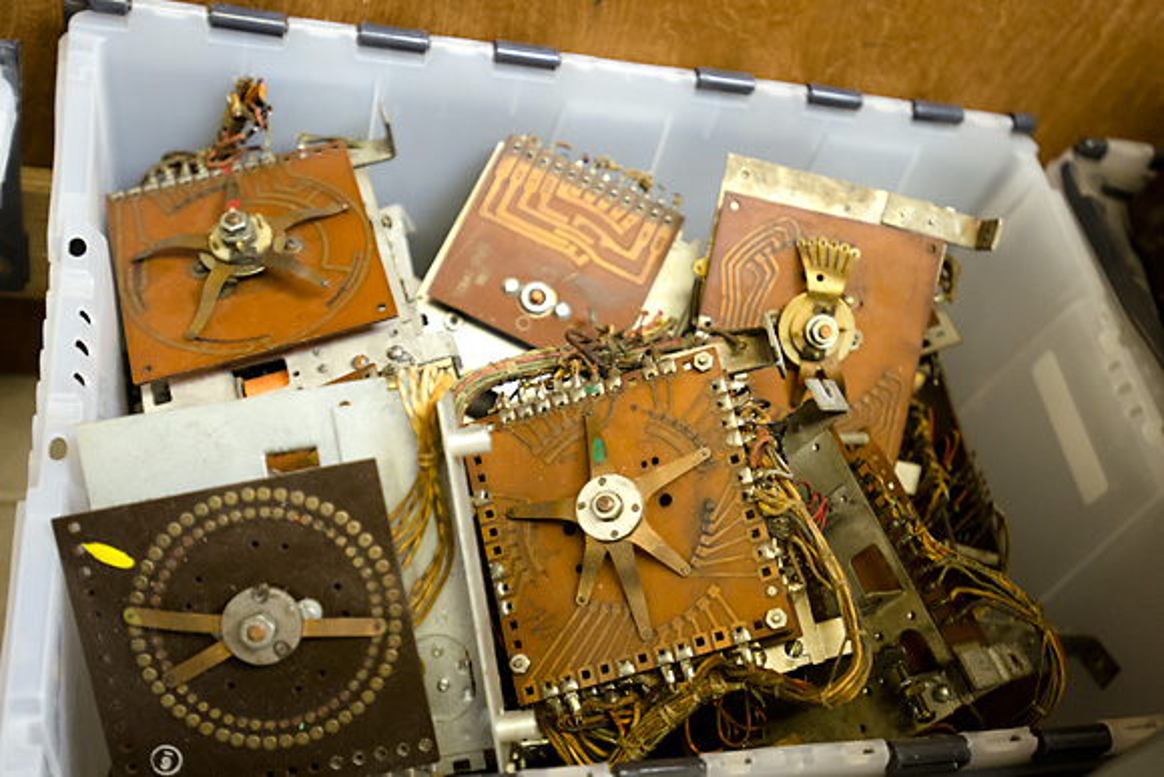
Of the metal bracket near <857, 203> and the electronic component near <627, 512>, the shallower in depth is the electronic component.
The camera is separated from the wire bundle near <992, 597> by 72.4 centimetres.
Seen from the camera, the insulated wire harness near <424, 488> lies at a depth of 65.7 centimetres.
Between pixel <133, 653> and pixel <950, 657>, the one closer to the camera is pixel <133, 653>.
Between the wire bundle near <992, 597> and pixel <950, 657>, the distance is 3.4 centimetres.
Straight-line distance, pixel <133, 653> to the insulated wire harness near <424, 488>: 13.3 centimetres.
